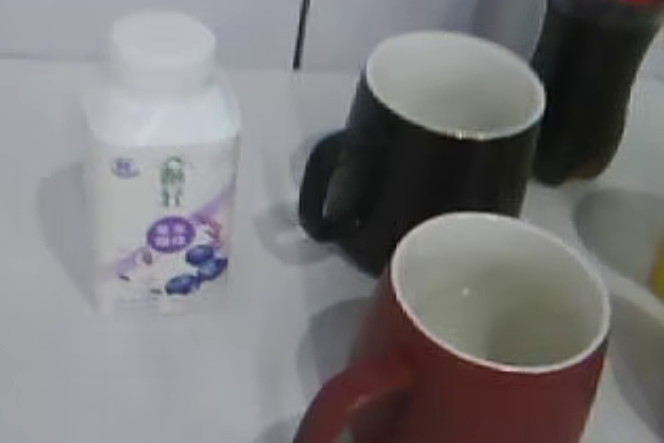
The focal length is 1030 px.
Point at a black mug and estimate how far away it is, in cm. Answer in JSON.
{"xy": [437, 140], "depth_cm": 42.2}
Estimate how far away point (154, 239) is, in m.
0.41
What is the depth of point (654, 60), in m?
0.64
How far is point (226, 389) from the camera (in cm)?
41.3
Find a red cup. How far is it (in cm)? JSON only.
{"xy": [483, 336], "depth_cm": 41.4}
